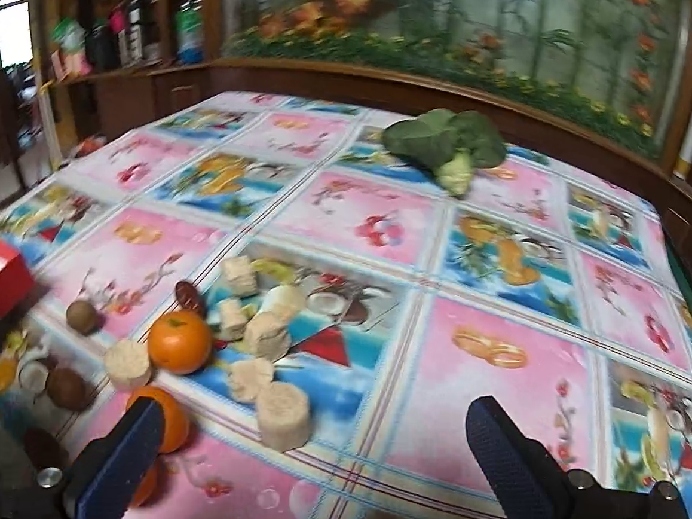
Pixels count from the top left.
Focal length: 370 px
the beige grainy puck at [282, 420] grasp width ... 23 mm
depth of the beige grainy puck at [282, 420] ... 154 mm
